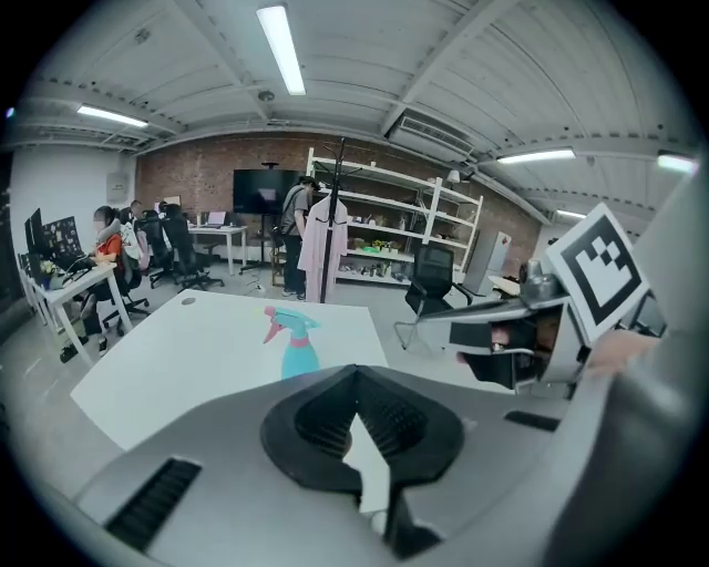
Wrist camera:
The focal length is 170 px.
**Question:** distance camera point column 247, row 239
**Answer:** 2.82 m

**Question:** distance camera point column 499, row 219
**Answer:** 3.16 m

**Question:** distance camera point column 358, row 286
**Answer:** 2.85 m

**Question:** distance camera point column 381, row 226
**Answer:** 2.66 m

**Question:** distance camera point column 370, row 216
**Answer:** 2.74 m

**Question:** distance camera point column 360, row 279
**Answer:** 2.91 m

